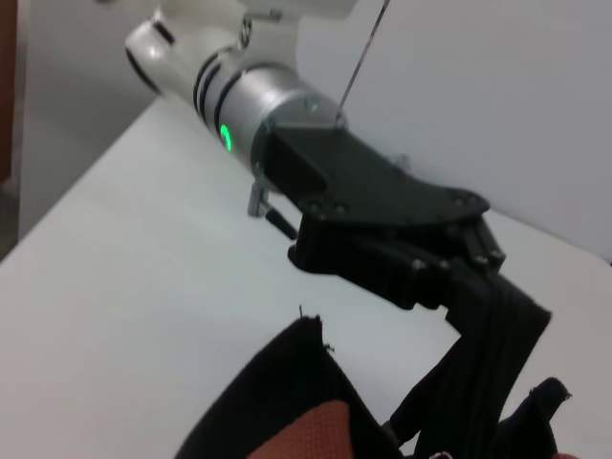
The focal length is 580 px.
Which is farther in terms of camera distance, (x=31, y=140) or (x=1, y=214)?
(x=1, y=214)

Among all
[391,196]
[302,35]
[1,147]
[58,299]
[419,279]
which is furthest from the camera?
[1,147]

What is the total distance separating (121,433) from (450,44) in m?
0.50

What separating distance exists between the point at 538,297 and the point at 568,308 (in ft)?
0.12

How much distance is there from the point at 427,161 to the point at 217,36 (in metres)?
0.46

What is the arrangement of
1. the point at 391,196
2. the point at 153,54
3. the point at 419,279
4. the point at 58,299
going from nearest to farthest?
the point at 419,279, the point at 391,196, the point at 153,54, the point at 58,299

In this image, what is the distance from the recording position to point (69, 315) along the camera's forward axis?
0.41 metres

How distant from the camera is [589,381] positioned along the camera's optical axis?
0.55 metres

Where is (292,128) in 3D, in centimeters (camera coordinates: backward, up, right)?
(-24.9, 4.4, -0.9)

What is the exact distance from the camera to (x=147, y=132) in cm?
60.0

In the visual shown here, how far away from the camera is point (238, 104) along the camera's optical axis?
26.2 centimetres

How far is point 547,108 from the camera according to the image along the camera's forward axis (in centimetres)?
65.1

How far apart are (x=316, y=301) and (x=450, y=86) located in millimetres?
313

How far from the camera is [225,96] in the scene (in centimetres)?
27.1

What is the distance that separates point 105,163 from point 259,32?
321mm

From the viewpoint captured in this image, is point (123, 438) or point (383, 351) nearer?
point (123, 438)

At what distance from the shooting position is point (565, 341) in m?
0.58

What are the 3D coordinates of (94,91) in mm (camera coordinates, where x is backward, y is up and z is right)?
(-744, 178, -278)

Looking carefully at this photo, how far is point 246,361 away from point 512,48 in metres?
0.43

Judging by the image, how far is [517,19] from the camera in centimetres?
60.5

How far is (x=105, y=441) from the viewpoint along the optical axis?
0.35 meters

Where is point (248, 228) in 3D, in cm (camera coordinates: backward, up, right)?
(-54.4, 0.3, -6.1)

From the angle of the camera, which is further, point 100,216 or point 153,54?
point 100,216
